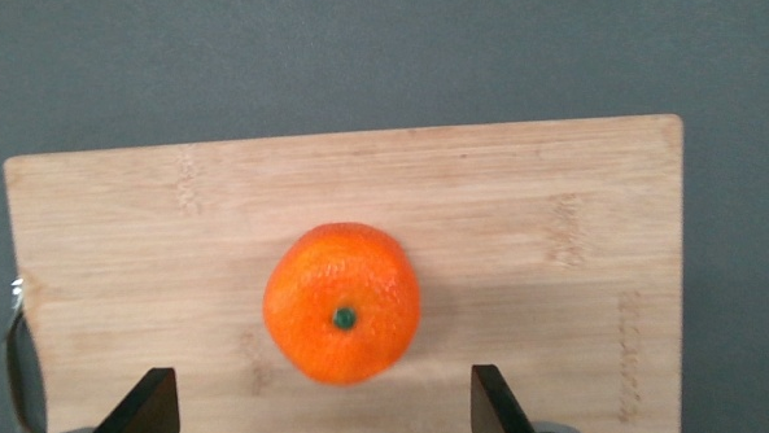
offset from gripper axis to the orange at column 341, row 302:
0.4 centimetres right, then 2.3 centimetres up.
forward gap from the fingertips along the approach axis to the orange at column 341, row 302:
3.3 centimetres.
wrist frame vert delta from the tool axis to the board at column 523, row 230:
4.5 centimetres up.
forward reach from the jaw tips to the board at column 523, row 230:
8.4 centimetres.
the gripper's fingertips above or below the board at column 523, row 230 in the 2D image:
Below.
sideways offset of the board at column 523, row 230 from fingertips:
9.0 centimetres right.
